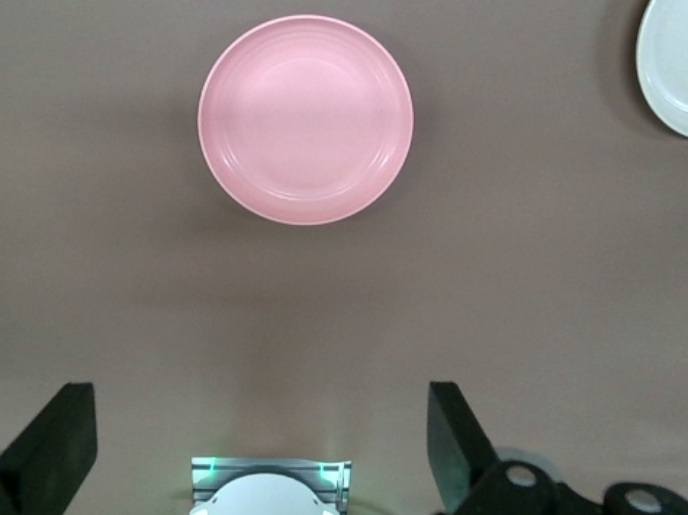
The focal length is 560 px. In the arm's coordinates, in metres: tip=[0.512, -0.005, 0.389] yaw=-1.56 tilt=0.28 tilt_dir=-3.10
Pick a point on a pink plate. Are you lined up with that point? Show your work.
Pink plate: at (305, 113)
Spot straight below the gripper: (282, 98)
Gap right in the picture ≈ 0.021 m
Gap up in the picture ≈ -0.015 m
Picture right, in the arm's axes = (cos(yaw), sin(yaw)) = (cos(-1.56), sin(-1.56)) = (0.011, -1.000)
Picture up, in the arm's axes = (-sin(yaw), cos(yaw)) = (1.000, 0.011)
Move = gap right × picture right + gap up × picture up = 0.021 × (0.011, -1.000) + (-0.015) × (1.000, 0.011) = (-0.015, -0.021) m
New position = tip + move = (0.512, -0.005) + (-0.015, -0.021) = (0.497, -0.026) m
Distance to move = √((-0.015)² + (-0.021)²) = 0.026 m
Lined up (within 0.02 m)? 0.026 ≥ 0.02, so no
